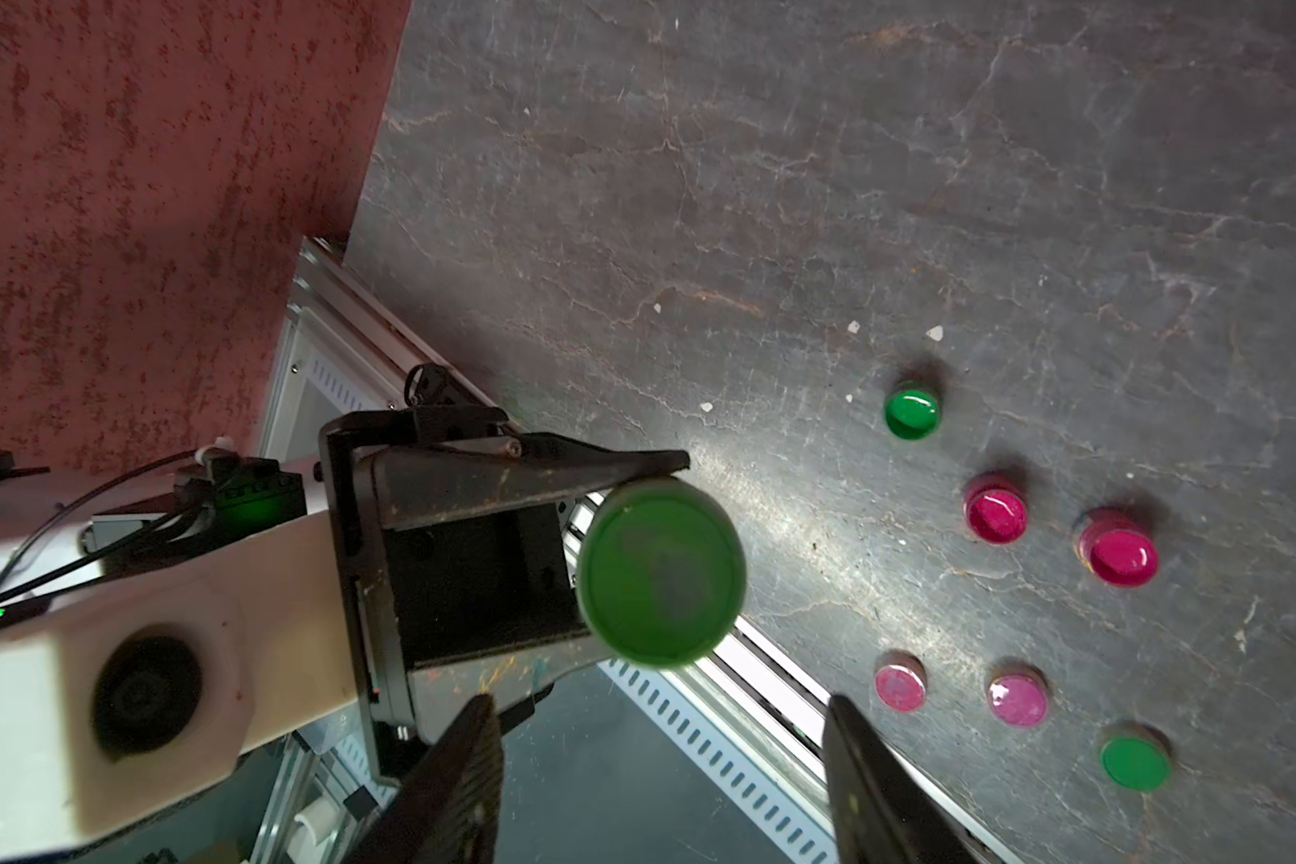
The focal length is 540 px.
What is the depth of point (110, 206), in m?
0.434
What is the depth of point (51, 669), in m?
0.080
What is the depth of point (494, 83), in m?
0.448
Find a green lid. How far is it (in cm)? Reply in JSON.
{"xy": [660, 556], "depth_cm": 10.3}
